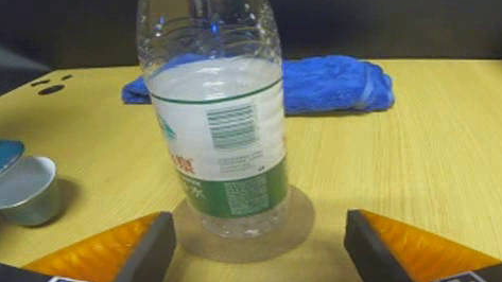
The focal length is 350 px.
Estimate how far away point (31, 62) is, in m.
0.67
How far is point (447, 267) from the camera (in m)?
0.09
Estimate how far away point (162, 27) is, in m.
0.15
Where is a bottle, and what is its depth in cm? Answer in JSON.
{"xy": [208, 45], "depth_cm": 14.9}
